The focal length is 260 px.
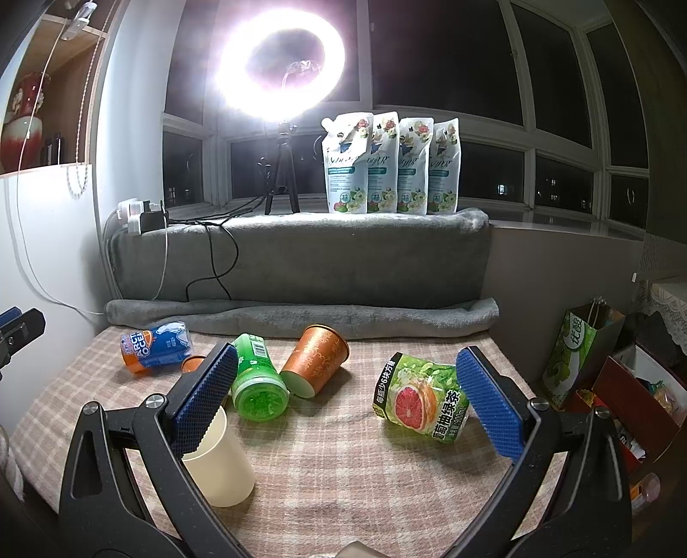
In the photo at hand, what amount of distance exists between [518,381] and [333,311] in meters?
0.315

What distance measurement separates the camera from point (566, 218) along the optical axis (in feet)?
3.756

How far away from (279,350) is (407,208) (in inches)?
15.06

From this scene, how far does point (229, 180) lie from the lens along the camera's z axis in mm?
1141

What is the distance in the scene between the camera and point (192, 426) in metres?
0.065

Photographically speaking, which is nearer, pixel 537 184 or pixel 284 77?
pixel 284 77

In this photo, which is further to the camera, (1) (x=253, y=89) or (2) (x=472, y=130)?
(2) (x=472, y=130)

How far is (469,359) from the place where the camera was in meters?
0.097

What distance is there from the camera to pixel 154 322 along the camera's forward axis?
0.434m

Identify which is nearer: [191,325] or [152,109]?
[191,325]

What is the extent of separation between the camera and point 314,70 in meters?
0.451

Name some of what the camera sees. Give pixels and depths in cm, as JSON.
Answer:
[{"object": "cream cup", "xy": [217, 462], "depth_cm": 13.7}]

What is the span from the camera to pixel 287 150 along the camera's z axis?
49.2cm

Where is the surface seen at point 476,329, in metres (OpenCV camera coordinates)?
(0.225, 0.101, 0.409)

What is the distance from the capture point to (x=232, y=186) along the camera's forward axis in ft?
3.838

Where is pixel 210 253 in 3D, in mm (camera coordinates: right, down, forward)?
(-251, -34, 445)

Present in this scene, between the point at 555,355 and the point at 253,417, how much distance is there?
0.686 meters

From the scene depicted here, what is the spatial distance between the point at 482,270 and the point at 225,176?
115.4 centimetres
